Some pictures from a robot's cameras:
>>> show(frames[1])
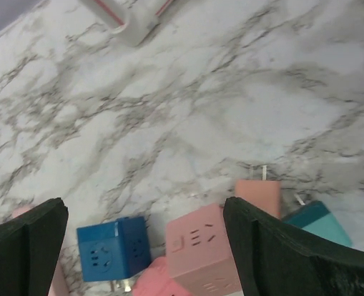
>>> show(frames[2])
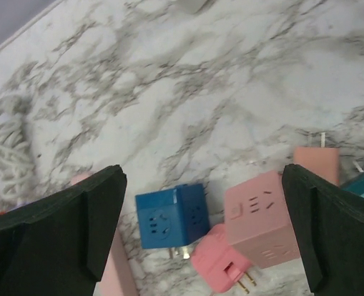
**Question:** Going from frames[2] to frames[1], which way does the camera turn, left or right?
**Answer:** Right.

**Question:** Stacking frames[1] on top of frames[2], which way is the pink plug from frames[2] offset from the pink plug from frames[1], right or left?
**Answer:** Right.

